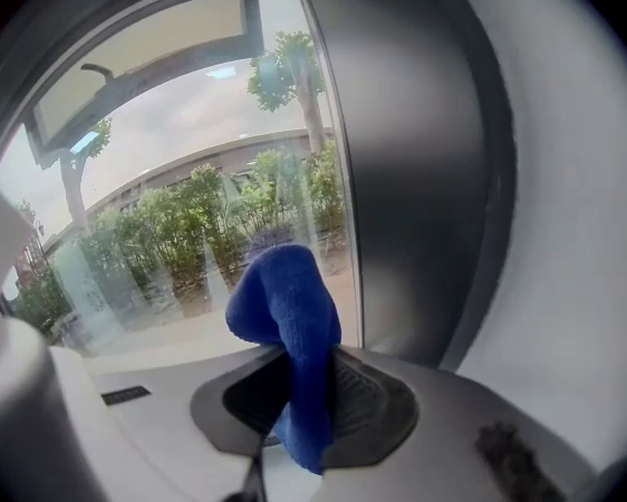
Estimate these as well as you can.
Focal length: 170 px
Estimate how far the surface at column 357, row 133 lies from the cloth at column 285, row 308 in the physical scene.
approx. 14.1 centimetres
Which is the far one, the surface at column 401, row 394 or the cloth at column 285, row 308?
the cloth at column 285, row 308
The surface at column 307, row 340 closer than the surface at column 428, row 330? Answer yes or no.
yes
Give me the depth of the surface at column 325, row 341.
approx. 8.7 centimetres
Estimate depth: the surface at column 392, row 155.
approx. 10.0 centimetres
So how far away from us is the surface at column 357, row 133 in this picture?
approx. 11.9 centimetres
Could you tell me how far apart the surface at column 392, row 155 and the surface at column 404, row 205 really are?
approx. 3.5 centimetres
